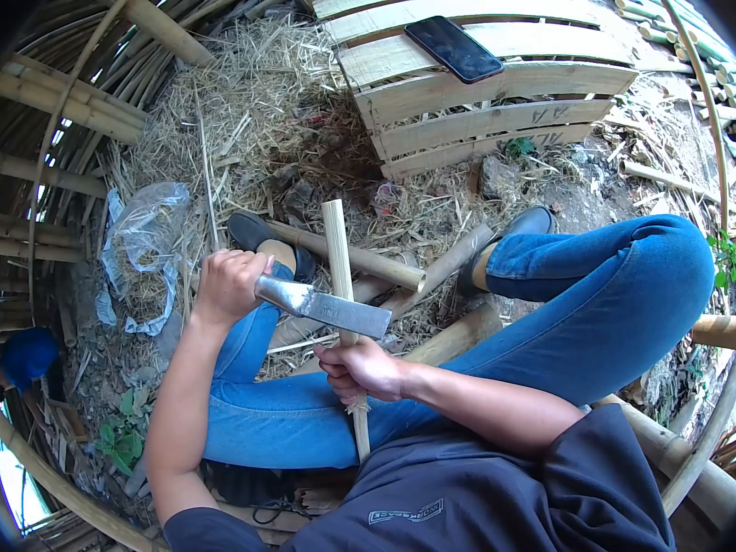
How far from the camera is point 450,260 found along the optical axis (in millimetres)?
584

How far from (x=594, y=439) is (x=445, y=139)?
1.815ft

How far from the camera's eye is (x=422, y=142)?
512 mm

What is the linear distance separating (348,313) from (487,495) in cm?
23.2

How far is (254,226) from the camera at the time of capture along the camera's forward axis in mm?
657

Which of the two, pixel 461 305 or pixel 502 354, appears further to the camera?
pixel 461 305

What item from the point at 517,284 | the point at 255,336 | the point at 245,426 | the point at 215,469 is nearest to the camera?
the point at 245,426

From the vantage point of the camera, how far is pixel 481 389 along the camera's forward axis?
0.930 ft

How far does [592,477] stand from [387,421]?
1.012ft

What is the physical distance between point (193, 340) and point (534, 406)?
404 millimetres

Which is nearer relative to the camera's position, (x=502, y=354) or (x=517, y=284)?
(x=502, y=354)

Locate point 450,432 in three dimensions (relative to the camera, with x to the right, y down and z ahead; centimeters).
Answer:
(11.3, 21.1, 33.0)

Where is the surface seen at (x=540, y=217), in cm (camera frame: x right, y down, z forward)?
(38.0, -13.1, 53.0)

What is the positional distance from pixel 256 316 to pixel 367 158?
1.525 ft

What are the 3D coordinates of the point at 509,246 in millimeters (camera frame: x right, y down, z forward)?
(254, -55, 462)

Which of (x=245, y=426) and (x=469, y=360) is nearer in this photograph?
(x=245, y=426)

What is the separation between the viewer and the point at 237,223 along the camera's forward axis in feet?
2.199

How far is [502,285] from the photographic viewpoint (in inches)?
18.01

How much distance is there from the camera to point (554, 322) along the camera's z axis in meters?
0.286

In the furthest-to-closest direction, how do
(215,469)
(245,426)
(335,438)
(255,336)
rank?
(215,469) → (255,336) → (335,438) → (245,426)

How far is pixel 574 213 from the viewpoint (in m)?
0.580

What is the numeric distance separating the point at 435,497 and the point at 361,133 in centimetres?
76.0

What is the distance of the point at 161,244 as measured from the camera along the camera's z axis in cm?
71.3
